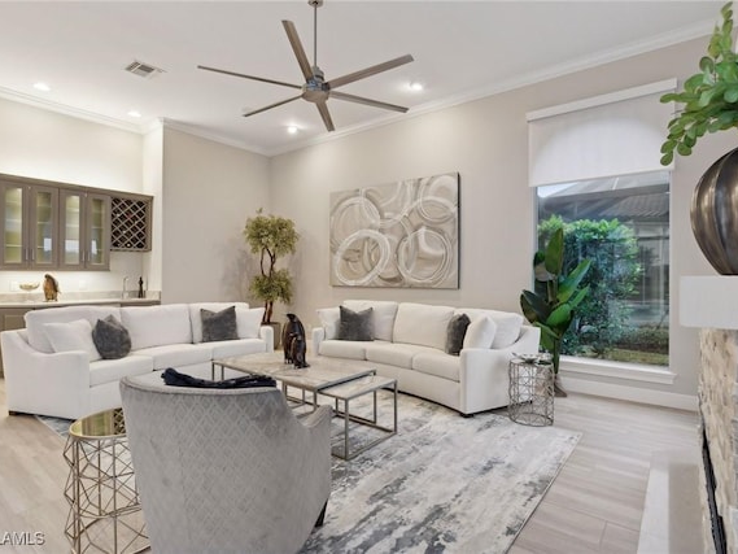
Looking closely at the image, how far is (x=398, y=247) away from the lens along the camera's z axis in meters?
5.62

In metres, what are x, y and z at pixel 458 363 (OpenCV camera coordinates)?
(0.81, 0.78, 3.71)

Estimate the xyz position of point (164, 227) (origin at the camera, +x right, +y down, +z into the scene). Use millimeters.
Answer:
(-2995, -719, 6029)

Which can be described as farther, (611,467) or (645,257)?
(645,257)

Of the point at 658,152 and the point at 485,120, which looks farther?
the point at 485,120

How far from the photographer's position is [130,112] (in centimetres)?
573

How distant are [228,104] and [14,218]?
2934 mm

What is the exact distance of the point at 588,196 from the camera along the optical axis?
14.3ft

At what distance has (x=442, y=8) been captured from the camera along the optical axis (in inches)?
135

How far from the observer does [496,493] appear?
7.72 feet

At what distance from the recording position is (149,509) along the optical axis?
1.56 meters

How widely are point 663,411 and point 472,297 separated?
2.13 meters

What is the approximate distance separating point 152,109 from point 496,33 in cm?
453

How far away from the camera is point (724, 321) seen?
39.1 inches

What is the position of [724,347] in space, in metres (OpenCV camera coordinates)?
(1.02, 0.20, 1.18)

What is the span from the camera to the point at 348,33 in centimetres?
378

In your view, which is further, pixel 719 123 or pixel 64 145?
pixel 64 145

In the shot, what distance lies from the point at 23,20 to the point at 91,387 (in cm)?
329

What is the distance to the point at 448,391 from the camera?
374 cm

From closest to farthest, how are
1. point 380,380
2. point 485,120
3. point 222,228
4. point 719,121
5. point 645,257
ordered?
point 719,121, point 380,380, point 645,257, point 485,120, point 222,228

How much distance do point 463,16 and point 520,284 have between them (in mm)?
2706

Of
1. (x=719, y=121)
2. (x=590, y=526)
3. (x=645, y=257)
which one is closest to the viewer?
(x=719, y=121)

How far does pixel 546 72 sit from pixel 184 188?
5.14 metres
